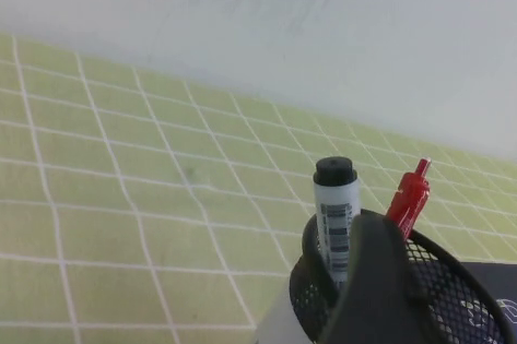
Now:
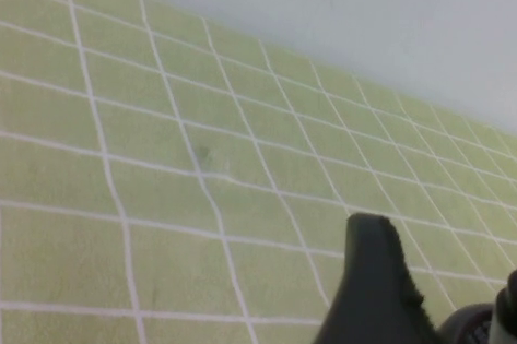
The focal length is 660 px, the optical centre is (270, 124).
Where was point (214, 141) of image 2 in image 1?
[198, 164]
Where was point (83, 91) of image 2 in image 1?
[100, 137]
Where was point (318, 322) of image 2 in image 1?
[280, 275]
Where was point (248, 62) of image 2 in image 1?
[222, 109]
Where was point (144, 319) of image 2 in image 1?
[157, 271]
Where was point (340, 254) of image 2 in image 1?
[298, 234]
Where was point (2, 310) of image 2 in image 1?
[66, 265]
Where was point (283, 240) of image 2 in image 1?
[253, 226]
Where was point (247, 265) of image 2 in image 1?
[226, 241]
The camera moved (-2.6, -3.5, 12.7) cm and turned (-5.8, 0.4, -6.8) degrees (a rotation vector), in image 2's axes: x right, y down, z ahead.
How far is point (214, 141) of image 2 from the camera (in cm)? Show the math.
In image 1: (198, 164)
Lens distortion: small
With the camera's turn undone = (198, 164) rotated by (5.8, -0.4, 6.8) degrees = (193, 88)
Disparity in y = 88 - 141 = -53 px
Pixels from centre = 88 - 124 = -36 px
Depth = (focal length * move down - pixels from centre * move ahead) / disparity = (660 * (-3.5) - (-36) * 12.7) / (-53) = (-2310 - (-457.2)) / (-53) = -1852.8 / (-53) = 35.0 cm
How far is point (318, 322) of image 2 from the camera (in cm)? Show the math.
In image 1: (280, 275)
Lens distortion: small
With the camera's turn undone = (280, 275) rotated by (5.8, -0.4, 6.8) degrees = (262, 206)
Disparity in y = 206 - 322 = -116 px
Pixels from centre = 206 - 124 = 82 px
Depth = (focal length * move down - pixels from centre * move ahead) / disparity = (660 * (-3.5) - 82 * 12.7) / (-116) = (-2310 - 1041.4) / (-116) = -3351.4 / (-116) = 28.9 cm
